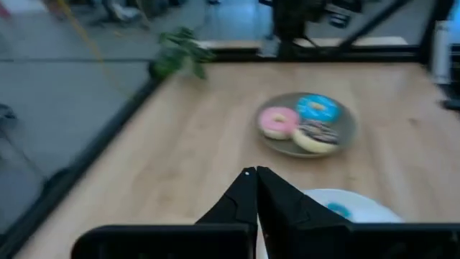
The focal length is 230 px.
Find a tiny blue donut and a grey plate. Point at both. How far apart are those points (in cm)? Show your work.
Tiny blue donut: at (317, 107), depth: about 48.7 cm
Grey plate: at (343, 125), depth: about 46.0 cm
Gap across the image: about 5.8 cm
Depth gap = 48.7 - 46.0 = 2.7 cm
Distance = sqrt(gap across the image^2 + depth gap^2) = sqrt(5.8^2 + 2.7^2) = 6.4 cm
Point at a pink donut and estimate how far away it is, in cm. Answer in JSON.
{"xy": [278, 118], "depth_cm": 47.8}
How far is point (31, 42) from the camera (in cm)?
376.6
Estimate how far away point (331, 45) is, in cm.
70.6
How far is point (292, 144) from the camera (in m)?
0.447
